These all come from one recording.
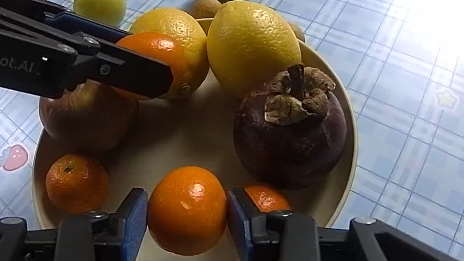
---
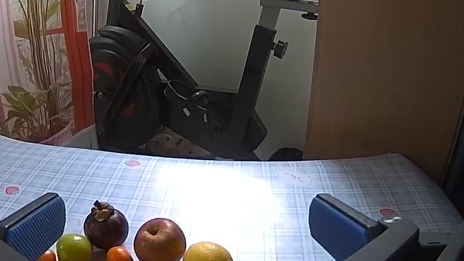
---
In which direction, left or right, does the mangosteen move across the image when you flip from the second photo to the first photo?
right

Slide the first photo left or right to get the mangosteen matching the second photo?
left

